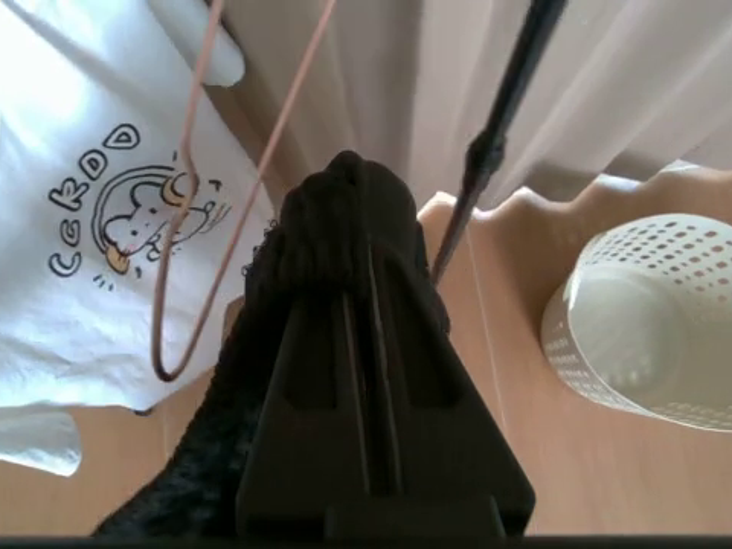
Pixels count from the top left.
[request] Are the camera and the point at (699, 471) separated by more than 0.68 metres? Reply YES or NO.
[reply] YES.
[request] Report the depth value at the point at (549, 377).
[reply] Roughly 1.23 metres.
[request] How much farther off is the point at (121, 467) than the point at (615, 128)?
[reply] Roughly 0.26 metres.
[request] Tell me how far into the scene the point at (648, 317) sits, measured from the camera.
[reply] Roughly 1.24 metres.
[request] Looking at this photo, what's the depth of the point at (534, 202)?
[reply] Roughly 1.35 metres.
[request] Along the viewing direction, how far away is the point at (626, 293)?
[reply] Roughly 1.25 metres.
